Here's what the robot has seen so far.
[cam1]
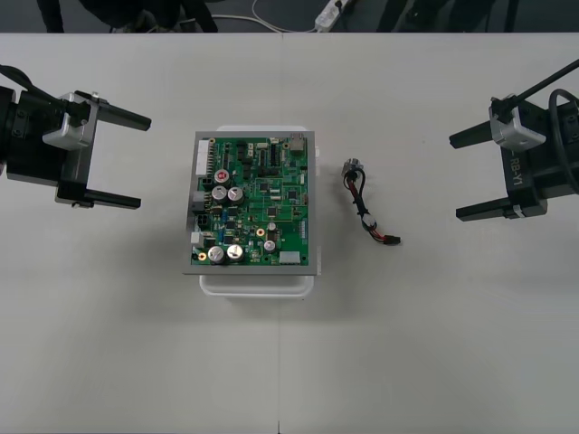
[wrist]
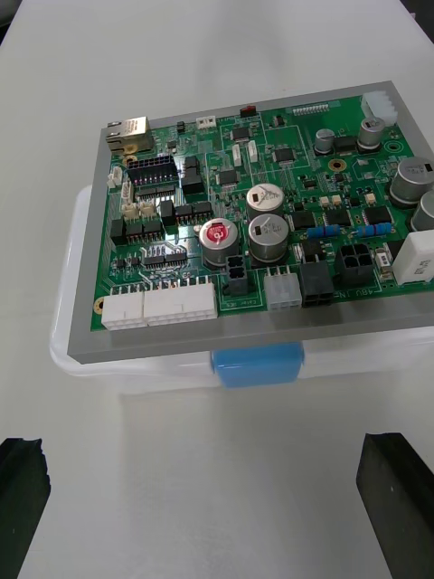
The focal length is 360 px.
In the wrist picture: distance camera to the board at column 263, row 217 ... 163 mm
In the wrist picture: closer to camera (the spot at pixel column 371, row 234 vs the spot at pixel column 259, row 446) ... the spot at pixel column 371, row 234
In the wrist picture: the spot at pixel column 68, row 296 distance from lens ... 227 mm
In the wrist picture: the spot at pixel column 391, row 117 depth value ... 198 mm
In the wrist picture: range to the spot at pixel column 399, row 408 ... 270 mm
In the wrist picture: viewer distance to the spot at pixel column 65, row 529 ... 259 mm
